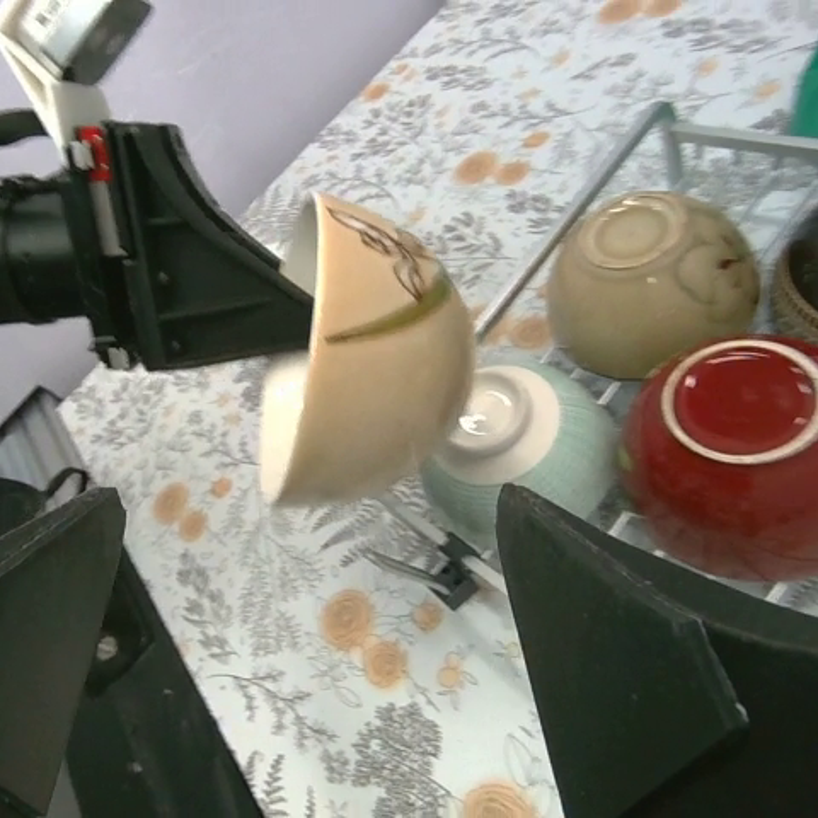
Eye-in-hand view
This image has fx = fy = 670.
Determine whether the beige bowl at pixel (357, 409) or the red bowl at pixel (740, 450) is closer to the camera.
beige bowl

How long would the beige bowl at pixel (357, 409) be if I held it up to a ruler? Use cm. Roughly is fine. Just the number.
9

